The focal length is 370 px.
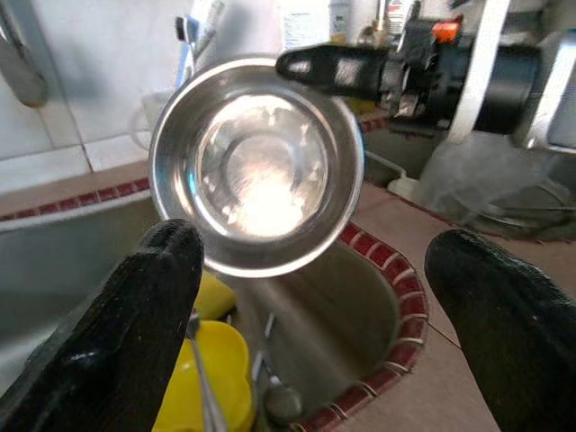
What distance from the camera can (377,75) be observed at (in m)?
0.204

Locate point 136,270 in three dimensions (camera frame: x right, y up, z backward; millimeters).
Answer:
(-30, -11, -71)

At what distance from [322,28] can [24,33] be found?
32.2cm

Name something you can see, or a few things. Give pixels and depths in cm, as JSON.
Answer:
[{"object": "bowl", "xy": [256, 164], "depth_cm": 26.6}]

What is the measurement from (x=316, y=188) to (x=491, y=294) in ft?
0.612

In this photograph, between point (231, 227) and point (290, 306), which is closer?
point (231, 227)

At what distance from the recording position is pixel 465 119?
0.613ft

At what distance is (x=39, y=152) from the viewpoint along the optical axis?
1.363 ft

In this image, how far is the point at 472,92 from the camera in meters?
0.180

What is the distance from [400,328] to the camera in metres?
0.223

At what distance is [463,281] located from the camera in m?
0.086

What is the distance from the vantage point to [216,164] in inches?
10.57

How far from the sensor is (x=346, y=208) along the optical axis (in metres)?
0.231

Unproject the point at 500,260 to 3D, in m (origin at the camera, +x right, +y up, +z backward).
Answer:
(0.046, -0.010, -0.078)

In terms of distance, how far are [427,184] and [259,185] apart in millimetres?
404

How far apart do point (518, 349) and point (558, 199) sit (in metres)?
0.621

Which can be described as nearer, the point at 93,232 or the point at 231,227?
the point at 231,227

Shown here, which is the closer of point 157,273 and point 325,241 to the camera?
point 157,273
